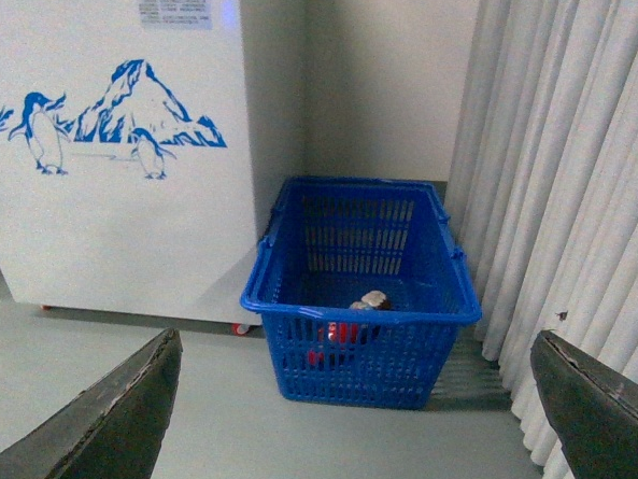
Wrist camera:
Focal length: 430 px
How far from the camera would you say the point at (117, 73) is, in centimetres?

61.6 cm

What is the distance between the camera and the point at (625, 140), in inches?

17.3 in

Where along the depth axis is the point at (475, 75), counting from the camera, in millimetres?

828 mm

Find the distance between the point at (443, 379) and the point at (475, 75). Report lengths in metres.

0.585 m

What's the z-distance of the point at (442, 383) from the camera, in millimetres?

800 mm

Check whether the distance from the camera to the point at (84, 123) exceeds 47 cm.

yes

